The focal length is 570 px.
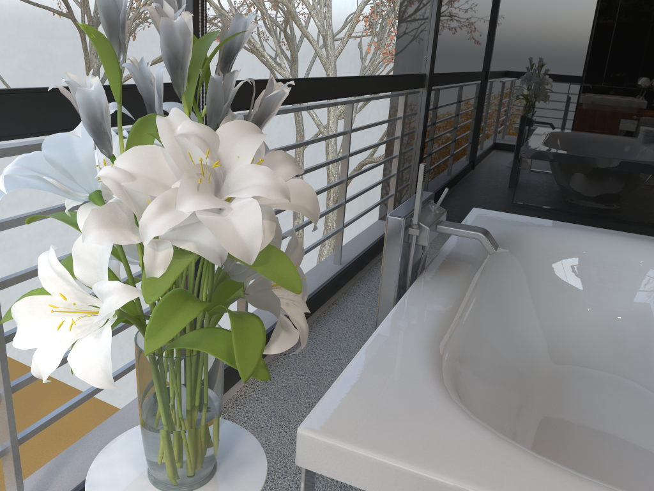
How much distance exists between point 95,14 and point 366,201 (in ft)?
42.6

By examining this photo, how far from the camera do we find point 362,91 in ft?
8.99

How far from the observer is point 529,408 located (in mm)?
1986

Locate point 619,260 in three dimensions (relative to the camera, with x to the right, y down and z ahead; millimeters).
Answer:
(1246, 88, 2410)

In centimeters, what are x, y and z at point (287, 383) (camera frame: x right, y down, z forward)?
(-15, 54, 212)

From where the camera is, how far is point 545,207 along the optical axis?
3.78 m

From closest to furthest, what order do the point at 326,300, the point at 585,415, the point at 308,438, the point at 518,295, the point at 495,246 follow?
the point at 308,438
the point at 495,246
the point at 585,415
the point at 518,295
the point at 326,300

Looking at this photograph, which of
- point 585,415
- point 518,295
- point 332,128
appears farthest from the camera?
point 332,128

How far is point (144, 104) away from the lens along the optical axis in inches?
54.2

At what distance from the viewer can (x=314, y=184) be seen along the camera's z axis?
3.27m

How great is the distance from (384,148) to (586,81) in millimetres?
1485

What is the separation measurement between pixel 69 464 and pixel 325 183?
2.38 metres

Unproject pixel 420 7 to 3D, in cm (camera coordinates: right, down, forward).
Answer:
(104, -257, 628)

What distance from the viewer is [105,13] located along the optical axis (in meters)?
0.75

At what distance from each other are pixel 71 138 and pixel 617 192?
3.58 m

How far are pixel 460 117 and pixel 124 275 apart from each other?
97.9 inches

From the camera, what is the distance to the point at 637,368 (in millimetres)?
2276

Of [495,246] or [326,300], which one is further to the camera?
[326,300]

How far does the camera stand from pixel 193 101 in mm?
749

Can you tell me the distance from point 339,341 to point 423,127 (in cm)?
199

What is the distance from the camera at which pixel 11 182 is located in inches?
29.8

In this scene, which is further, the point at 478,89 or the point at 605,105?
the point at 478,89

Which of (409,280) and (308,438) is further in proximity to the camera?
(409,280)
